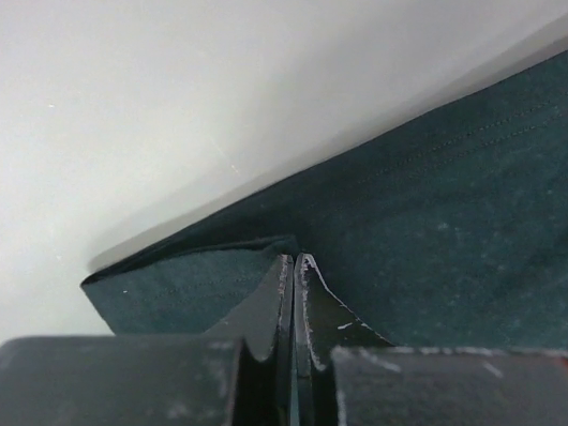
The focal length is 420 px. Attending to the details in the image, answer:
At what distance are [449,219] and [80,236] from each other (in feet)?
0.537

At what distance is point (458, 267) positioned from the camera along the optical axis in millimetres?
177

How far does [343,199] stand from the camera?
0.568ft

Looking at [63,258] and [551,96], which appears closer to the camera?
[551,96]

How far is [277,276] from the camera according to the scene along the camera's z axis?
118mm

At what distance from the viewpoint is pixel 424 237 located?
0.174m

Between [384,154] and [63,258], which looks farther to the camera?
[63,258]

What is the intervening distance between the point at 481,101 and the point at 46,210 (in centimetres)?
19.0

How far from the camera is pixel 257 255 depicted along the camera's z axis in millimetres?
178

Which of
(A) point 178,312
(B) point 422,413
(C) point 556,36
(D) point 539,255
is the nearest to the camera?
(B) point 422,413

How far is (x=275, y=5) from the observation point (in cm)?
15.3

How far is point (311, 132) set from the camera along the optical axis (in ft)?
0.547

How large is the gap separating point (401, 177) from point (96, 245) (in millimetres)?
140

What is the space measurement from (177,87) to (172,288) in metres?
0.089

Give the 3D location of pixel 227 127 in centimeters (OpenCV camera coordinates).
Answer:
(-2.3, -3.4, 17.0)

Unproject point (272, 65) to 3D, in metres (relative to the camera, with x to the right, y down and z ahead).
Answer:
(-0.004, -0.056, 0.160)

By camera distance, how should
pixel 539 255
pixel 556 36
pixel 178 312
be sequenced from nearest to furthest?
pixel 556 36 → pixel 539 255 → pixel 178 312

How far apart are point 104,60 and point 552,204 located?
187 millimetres

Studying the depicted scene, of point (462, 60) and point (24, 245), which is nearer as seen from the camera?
point (462, 60)

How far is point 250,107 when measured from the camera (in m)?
0.166

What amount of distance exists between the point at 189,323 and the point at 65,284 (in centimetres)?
6.4

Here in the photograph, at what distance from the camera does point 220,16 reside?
6.14 inches

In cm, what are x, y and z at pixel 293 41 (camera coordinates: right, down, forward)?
(0.3, -6.4, 15.6)
